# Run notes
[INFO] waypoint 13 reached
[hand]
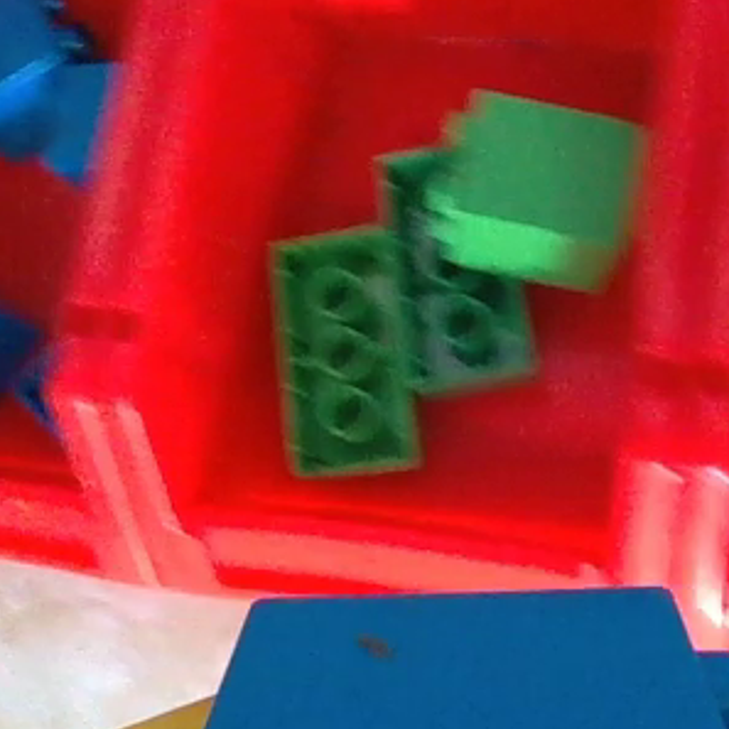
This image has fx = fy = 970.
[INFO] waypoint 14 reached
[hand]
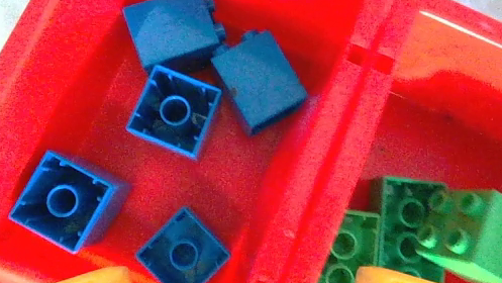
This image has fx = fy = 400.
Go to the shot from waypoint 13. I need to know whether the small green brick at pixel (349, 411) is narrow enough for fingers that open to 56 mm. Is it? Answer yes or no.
Yes.
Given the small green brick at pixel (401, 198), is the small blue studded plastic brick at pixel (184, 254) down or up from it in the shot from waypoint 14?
Down.
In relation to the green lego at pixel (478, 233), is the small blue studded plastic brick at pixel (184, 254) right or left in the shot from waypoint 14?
Left.
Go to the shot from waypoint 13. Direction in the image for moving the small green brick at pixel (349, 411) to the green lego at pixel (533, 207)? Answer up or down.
Up.
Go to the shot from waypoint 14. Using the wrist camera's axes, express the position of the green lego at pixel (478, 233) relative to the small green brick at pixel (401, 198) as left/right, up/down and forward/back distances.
Right by 14 mm, then down by 8 mm, then back by 40 mm.
